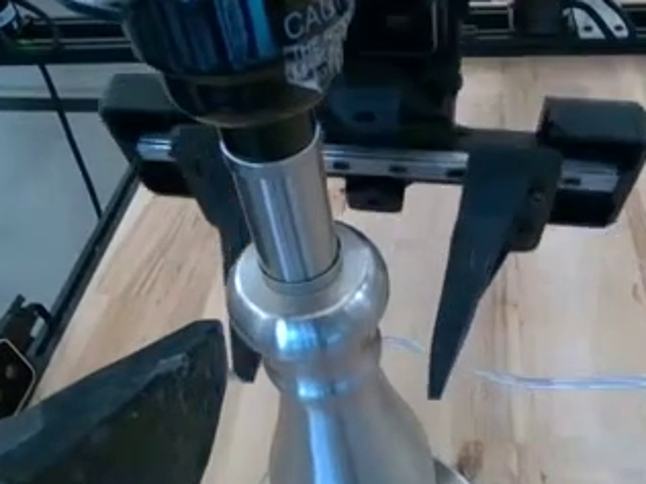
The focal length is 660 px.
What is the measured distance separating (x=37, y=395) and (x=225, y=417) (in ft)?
0.443

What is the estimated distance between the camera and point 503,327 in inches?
17.23

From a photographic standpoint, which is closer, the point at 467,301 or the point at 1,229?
the point at 467,301

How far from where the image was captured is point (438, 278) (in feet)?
1.565

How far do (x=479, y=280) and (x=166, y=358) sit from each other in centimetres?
12.3

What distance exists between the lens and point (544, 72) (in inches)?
25.13

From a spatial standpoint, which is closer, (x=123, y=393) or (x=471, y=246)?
(x=123, y=393)

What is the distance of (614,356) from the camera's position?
1.339ft

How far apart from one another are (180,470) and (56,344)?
440 mm

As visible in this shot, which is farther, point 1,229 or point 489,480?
point 1,229

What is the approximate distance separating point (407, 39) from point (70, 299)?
391mm

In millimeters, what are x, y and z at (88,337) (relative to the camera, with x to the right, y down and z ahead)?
(-166, 69, 492)

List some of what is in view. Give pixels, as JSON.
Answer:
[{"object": "stand", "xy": [321, 411]}]

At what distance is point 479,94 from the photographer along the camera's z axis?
626mm

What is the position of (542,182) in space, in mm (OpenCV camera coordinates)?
(70, -19, 205)

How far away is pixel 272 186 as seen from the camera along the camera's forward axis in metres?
0.140

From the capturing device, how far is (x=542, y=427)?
1.256ft

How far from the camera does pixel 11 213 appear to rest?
1.870 m
